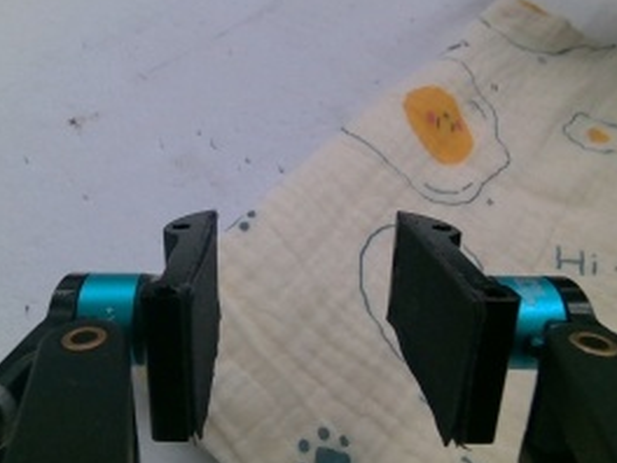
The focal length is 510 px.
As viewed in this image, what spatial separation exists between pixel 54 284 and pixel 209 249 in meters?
0.094

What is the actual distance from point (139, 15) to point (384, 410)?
232 mm

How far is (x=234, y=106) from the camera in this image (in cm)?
22.5

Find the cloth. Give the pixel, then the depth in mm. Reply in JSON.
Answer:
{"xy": [510, 239], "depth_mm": 198}

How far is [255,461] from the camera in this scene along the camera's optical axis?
13.2 cm

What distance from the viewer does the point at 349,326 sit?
0.535 ft

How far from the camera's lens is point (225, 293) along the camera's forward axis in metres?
0.163

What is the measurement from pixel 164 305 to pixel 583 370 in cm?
5.5

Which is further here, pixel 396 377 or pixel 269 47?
pixel 269 47

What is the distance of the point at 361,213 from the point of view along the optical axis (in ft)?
0.638

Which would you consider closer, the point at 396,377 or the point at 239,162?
the point at 396,377

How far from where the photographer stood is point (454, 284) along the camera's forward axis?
0.268ft

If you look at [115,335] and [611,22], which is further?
[611,22]

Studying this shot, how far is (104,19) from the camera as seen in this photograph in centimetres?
25.6

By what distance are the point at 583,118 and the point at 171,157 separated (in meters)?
0.196

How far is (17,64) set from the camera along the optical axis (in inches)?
8.76

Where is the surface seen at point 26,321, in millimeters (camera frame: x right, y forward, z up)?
(-85, 145, -27)

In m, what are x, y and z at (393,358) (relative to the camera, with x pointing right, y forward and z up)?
(0.026, 0.159, -0.039)
